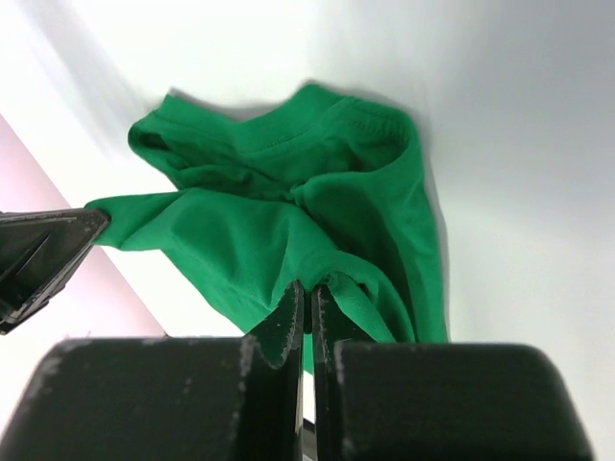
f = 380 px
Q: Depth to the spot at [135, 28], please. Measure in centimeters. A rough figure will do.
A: 26 cm.
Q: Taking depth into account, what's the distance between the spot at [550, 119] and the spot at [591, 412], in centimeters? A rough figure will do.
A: 17 cm.
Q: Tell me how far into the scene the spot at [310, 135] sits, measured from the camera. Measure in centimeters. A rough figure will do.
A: 19 cm.
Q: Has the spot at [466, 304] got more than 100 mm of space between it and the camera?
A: Yes.
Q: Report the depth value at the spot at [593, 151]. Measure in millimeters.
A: 122 mm.
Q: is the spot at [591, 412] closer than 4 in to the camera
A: No.
